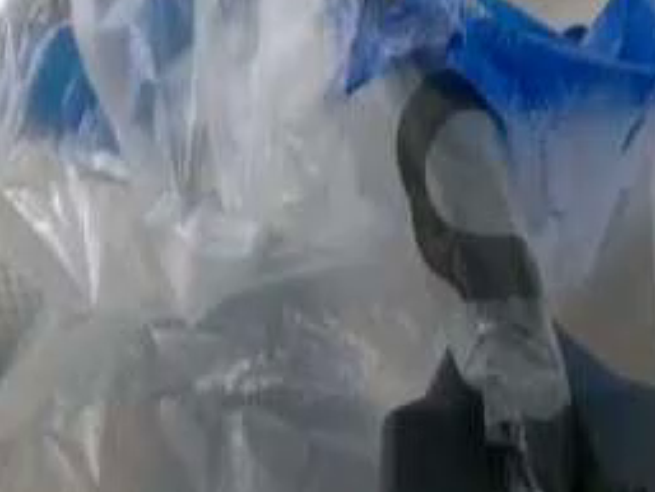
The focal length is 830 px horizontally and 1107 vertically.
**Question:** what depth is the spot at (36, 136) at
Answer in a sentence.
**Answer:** The z-distance from the camera to the spot at (36, 136) is 0.183 m.

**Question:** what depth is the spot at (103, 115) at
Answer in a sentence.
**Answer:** The z-distance from the camera to the spot at (103, 115) is 0.169 m.

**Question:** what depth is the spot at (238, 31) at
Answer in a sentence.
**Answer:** The z-distance from the camera to the spot at (238, 31) is 0.141 m.

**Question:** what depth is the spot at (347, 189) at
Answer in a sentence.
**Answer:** The z-distance from the camera to the spot at (347, 189) is 0.130 m.

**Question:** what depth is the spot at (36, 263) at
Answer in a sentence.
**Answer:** The z-distance from the camera to the spot at (36, 263) is 0.192 m.

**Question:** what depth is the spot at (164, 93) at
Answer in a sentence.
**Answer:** The z-distance from the camera to the spot at (164, 93) is 0.157 m.

